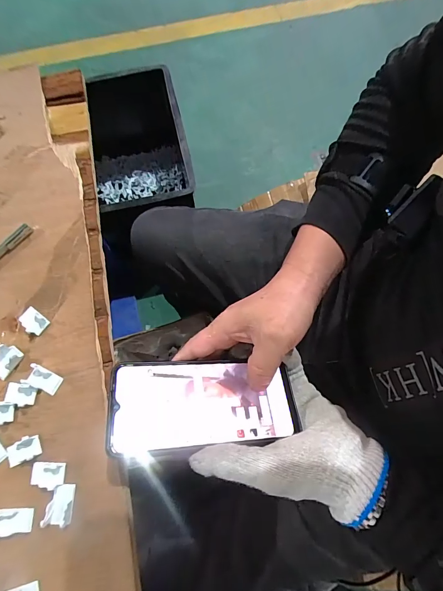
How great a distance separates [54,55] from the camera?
1212 millimetres

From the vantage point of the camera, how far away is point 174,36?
1264 millimetres

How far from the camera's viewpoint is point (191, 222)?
461 mm

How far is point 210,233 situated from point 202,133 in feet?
2.605

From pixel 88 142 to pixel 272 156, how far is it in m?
0.861

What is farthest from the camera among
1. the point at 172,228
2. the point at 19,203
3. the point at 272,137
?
the point at 272,137

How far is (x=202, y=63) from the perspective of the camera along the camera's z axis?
3.820ft

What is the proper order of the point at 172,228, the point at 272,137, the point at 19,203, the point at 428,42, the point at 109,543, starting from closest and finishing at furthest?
the point at 428,42, the point at 109,543, the point at 19,203, the point at 172,228, the point at 272,137

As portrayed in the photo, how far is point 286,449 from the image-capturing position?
0.255m

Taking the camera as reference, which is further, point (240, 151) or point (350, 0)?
point (350, 0)

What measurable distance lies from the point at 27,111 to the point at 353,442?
521 millimetres

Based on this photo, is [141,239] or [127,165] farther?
[127,165]

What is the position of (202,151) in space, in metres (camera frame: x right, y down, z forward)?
(-0.065, -0.485, 1.081)

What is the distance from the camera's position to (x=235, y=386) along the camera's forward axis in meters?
0.295

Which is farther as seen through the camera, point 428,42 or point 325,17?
point 325,17

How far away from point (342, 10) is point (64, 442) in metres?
1.731

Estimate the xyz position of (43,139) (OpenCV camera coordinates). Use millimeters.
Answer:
(-219, -192, 395)

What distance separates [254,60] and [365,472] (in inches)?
56.96

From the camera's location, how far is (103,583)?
266mm

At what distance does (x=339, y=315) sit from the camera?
0.398 metres

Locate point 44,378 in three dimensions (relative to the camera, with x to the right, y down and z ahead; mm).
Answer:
(-170, 80, 309)

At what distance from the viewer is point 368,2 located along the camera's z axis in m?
1.318

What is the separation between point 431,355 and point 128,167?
105.5 cm
